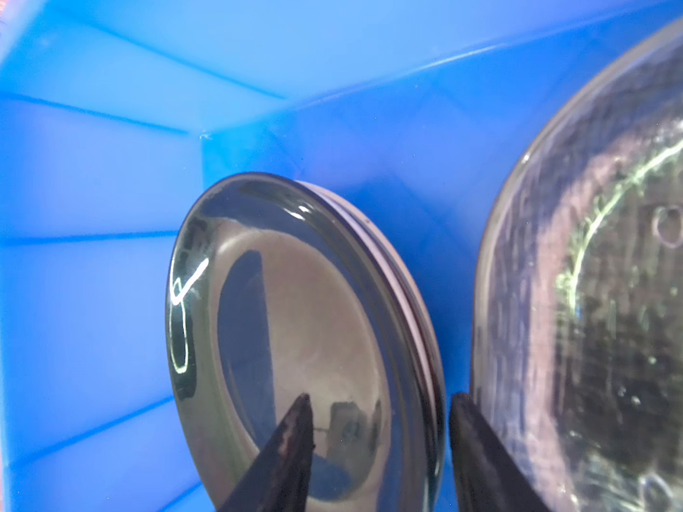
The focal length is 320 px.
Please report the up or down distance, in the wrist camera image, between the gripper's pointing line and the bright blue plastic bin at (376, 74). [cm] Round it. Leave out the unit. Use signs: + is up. 8
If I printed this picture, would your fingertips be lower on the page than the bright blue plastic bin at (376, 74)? yes
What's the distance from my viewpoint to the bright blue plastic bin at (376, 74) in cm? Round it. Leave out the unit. 13
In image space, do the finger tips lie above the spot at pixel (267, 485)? yes
